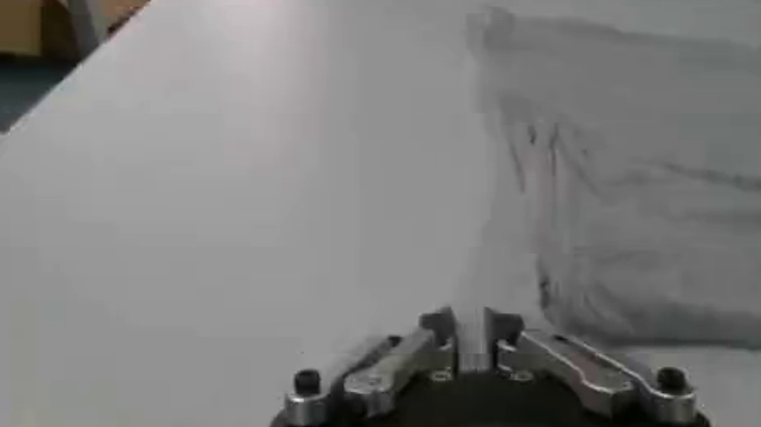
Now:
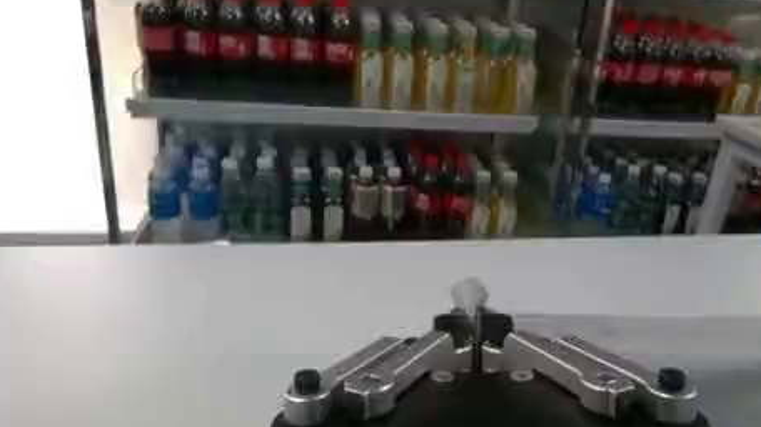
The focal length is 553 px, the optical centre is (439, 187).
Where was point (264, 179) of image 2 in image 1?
out of view
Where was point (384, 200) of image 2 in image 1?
out of view
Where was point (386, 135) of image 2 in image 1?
out of view
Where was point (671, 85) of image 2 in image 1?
out of view
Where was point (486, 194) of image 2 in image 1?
out of view
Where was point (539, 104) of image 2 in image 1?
out of view
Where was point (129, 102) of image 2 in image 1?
out of view
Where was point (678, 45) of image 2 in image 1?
out of view
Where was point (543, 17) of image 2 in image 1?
out of view
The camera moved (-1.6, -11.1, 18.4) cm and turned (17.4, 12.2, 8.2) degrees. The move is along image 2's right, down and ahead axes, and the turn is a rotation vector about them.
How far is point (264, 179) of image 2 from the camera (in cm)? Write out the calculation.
In image 1: out of view, so can't triangulate
Depth by eye ≈ 119.9 cm
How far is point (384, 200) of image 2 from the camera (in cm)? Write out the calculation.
In image 1: out of view, so can't triangulate
Depth by eye ≈ 128.8 cm
